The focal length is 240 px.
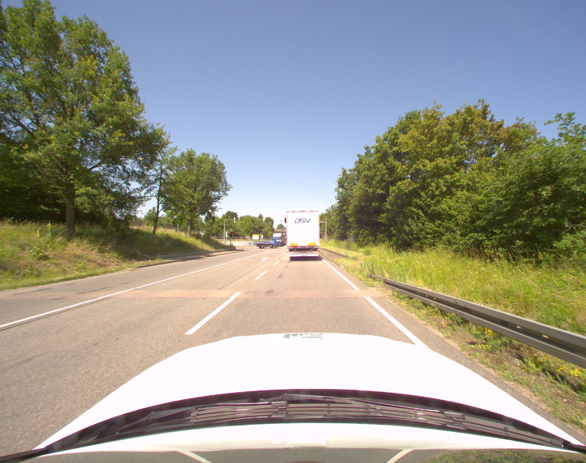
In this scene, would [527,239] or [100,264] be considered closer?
[527,239]

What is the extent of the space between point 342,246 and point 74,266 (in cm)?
2653

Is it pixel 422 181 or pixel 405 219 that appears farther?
pixel 405 219

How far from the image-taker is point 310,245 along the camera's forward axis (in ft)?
61.8

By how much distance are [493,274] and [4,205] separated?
32871mm

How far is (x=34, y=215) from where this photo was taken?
22672 mm

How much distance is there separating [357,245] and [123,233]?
21031 millimetres

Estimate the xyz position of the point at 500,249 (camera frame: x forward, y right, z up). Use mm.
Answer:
(8031, 7029, -595)

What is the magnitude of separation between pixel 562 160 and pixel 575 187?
42.8 inches

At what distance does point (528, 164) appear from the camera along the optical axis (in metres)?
7.21

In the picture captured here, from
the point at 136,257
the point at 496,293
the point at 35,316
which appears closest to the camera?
the point at 35,316

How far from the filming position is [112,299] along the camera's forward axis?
6.60 meters

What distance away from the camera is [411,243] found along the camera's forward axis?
15014 millimetres

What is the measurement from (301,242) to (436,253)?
9.96 meters

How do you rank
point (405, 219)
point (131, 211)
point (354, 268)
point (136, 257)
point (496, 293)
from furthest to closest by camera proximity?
point (131, 211) > point (136, 257) > point (405, 219) > point (354, 268) > point (496, 293)

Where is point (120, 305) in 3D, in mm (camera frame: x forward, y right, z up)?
(6041, -4214, -1789)

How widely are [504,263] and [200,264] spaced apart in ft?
53.0

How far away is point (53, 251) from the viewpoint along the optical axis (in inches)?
572

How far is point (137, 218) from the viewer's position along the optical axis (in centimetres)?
2129

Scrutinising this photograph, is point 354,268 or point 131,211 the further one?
point 131,211

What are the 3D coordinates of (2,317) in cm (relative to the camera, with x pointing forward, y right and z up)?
(519, -602, -176)

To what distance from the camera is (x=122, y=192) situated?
1930 centimetres

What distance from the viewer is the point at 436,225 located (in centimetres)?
1311
